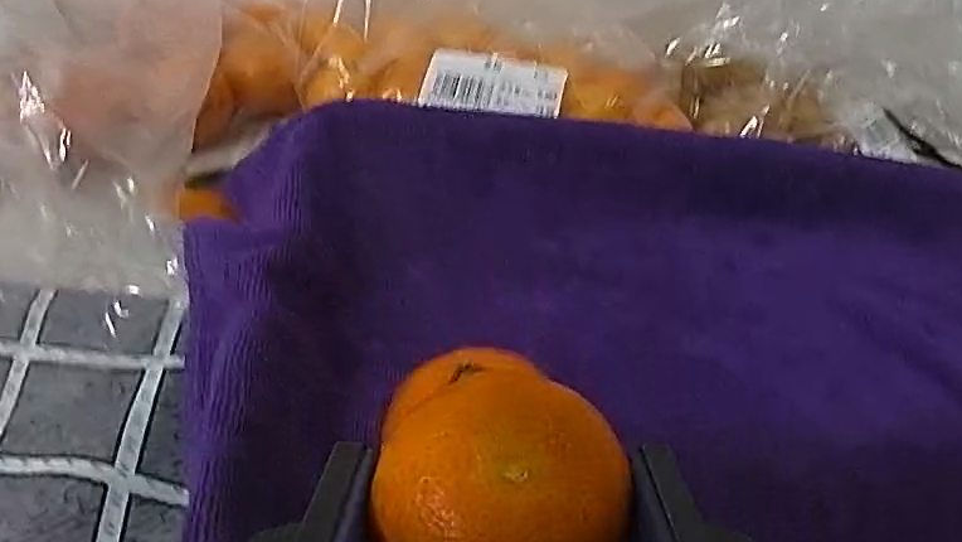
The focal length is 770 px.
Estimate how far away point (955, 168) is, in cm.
31.9
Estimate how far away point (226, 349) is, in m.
0.17
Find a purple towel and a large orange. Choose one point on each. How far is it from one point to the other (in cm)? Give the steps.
Purple towel: pixel (866, 357), depth ≈ 23.8 cm
Large orange: pixel (503, 493), depth ≈ 9.8 cm
Difference across the image ≈ 12.2 cm
Depth difference = 23.8 - 9.8 = 14.0 cm
Straight-line distance = √(difference across the image² + depth difference²) = √(12.2² + 14.0²) = 18.6 cm
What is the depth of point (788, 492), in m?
0.19
